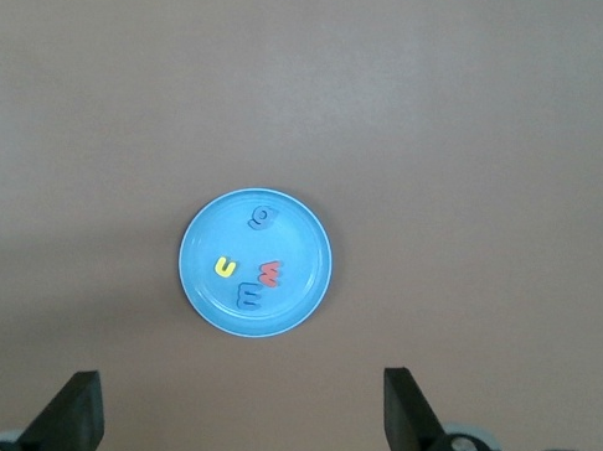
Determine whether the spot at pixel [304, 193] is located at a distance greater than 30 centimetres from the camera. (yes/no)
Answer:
yes
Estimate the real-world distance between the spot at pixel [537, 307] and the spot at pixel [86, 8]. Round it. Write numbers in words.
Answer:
seventy-three centimetres
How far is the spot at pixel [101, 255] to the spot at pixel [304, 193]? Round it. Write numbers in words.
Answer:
twenty-eight centimetres
